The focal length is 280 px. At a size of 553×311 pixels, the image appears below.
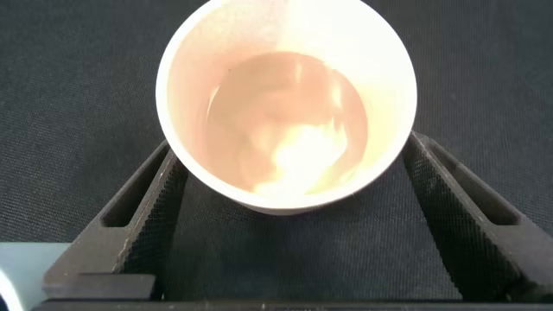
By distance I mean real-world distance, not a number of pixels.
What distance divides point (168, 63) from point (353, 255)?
0.133 metres

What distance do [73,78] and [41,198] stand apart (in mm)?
86

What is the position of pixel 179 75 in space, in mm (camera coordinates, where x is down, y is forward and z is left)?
(-27, 96, 32)

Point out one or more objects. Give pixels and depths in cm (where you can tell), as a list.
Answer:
- water (289, 121)
- cream cup (285, 103): 12.9 cm

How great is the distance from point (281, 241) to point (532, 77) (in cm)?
19.9

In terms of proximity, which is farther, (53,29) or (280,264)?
(53,29)

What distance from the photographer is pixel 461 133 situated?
0.174m

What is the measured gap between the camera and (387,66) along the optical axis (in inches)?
3.87

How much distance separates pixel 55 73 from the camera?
198 millimetres

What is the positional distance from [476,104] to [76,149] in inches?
10.21

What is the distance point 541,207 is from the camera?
159mm

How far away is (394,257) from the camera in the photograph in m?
0.153

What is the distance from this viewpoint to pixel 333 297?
0.483ft

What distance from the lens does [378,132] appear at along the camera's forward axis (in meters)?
0.106

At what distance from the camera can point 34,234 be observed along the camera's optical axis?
0.160m

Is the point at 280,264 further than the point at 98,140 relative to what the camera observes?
No

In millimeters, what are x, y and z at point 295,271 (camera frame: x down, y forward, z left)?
(64, 152, -13)
